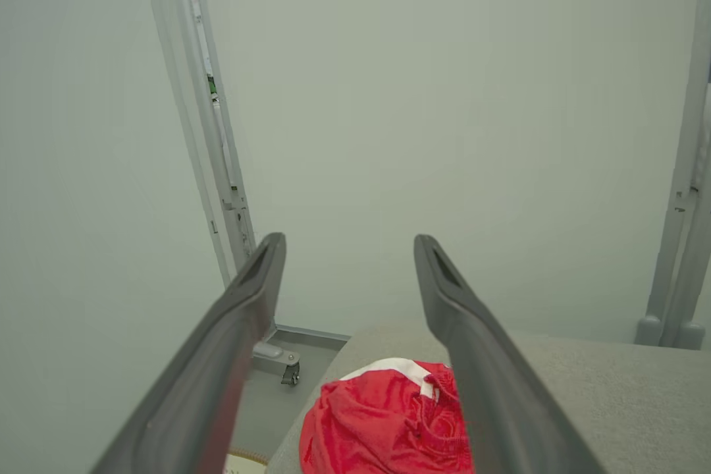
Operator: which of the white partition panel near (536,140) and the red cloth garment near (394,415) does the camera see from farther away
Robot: white partition panel
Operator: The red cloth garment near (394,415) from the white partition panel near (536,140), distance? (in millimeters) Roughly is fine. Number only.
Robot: 574
